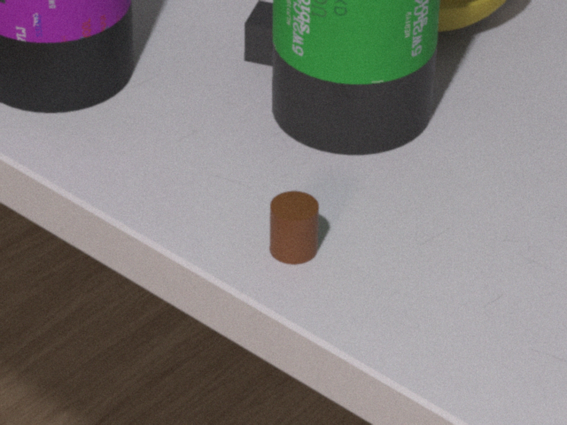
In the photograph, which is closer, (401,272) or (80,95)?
(401,272)

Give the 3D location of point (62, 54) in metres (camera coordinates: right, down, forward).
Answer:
(-0.102, -0.073, 1.035)

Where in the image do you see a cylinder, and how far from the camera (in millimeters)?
(293, 227), 957 millimeters

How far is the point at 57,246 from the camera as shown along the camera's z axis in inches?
85.79

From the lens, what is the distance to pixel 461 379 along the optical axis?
0.913 meters

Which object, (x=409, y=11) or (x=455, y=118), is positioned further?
(x=455, y=118)

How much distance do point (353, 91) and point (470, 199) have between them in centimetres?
7.2

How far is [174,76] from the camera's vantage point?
1080mm

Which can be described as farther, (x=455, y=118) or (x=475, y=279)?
(x=455, y=118)

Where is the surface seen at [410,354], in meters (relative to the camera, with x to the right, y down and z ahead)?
(0.052, 0.059, 0.925)

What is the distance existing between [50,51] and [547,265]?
250 mm

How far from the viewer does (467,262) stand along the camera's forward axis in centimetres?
97.2

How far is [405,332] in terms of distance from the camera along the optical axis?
935 millimetres

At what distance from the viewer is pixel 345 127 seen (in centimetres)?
102.2

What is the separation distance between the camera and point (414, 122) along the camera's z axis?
103.5 centimetres

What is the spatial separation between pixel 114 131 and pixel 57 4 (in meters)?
0.067

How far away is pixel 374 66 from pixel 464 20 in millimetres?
103

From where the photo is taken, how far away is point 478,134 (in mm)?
1047
